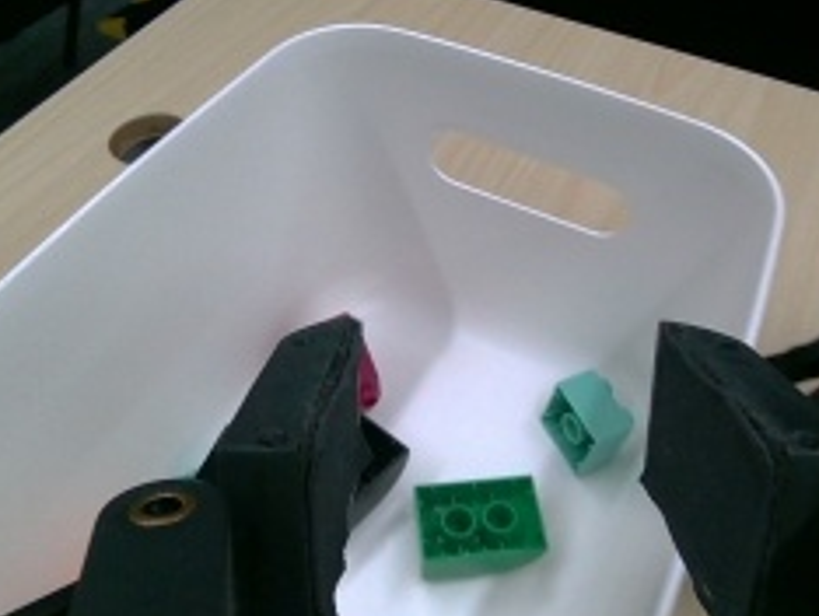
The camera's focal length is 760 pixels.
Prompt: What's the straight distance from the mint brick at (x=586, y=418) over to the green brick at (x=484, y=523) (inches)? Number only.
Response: 2.4

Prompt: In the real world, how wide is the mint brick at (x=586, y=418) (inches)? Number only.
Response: 1.3

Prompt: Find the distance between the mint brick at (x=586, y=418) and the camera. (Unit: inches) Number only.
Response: 12.2

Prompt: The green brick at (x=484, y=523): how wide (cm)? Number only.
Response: 4.6

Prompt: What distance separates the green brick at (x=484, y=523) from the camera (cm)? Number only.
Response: 28.9

